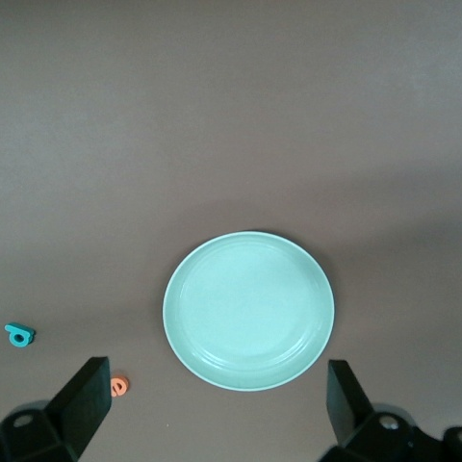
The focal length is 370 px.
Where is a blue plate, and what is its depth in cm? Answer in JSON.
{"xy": [249, 302], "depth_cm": 44.8}
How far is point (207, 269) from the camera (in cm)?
43.7
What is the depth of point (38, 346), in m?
0.463
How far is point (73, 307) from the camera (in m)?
0.452
